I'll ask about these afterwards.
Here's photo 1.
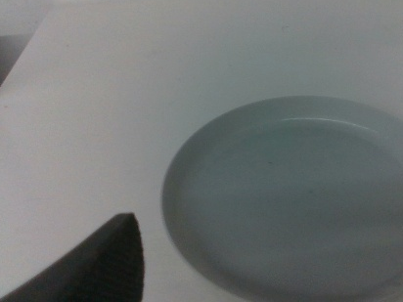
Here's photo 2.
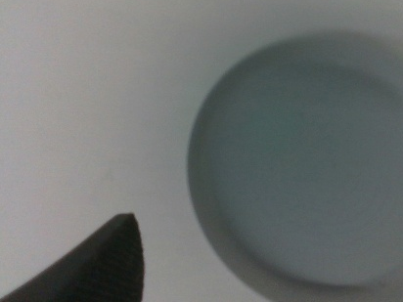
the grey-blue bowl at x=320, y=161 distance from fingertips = 182mm.
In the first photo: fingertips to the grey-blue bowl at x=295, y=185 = 194mm.
